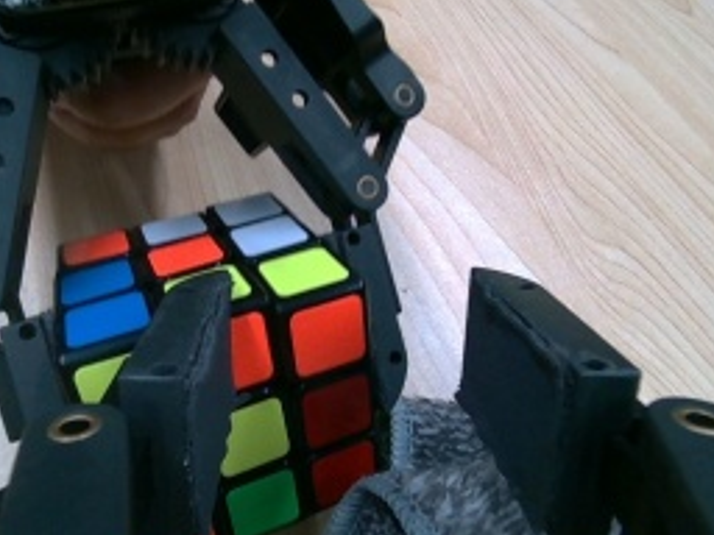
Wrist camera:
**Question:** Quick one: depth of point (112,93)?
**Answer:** Roughly 14.4 cm from the viewpoint.

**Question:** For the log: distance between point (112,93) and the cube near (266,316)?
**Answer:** Looks like 8.0 cm.

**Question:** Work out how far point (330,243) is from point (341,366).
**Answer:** It's about 2.6 cm.

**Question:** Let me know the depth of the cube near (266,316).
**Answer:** I'd say 10.2 cm.

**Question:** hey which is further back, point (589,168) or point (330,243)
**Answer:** Point (589,168), it's more distant.

